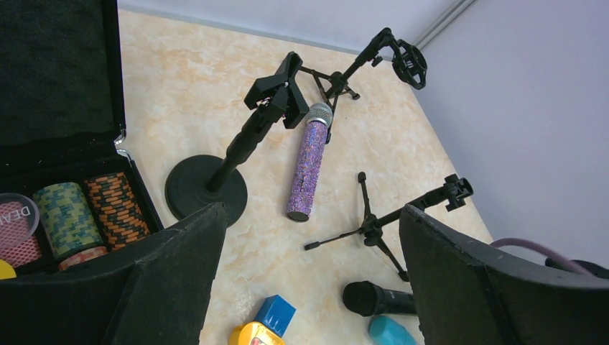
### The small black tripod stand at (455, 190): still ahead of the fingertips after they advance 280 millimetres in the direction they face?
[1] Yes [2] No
2

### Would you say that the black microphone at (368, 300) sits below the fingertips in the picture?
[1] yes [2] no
1

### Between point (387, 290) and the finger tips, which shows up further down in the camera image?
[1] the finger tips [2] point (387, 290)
2

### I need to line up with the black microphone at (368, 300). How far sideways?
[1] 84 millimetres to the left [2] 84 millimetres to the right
2

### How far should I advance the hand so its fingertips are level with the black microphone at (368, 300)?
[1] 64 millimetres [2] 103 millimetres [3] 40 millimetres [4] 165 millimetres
1

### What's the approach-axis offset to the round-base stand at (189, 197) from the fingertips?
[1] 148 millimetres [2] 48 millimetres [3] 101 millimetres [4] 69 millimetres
1

